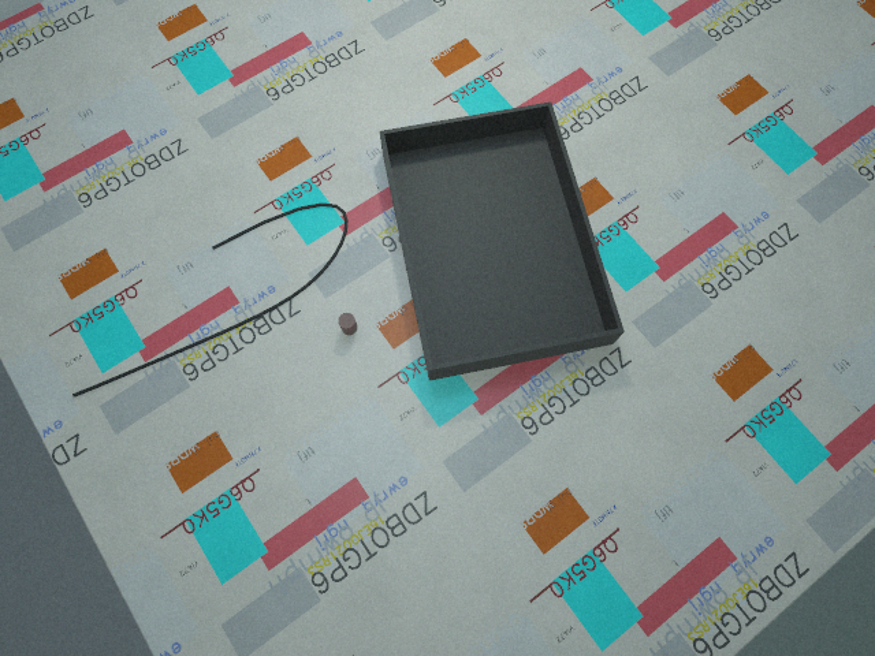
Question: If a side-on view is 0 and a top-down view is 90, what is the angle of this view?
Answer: roughly 71°

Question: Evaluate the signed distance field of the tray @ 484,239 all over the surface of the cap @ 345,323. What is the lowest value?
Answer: roughly 7 cm

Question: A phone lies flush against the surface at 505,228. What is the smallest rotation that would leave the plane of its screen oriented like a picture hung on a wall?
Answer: roughly 90°

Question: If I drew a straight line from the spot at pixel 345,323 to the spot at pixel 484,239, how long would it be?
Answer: roughly 20 cm

